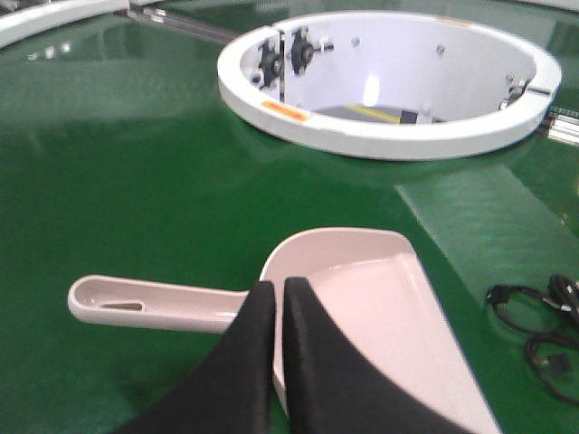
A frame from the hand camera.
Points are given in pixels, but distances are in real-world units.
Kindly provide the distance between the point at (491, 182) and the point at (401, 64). 59.3 centimetres
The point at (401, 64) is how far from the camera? 107.0 centimetres
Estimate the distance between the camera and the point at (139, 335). 37.4 centimetres
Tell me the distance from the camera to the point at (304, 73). 104.6 centimetres
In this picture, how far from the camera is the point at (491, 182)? 55.9 centimetres
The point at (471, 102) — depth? 97.0 centimetres
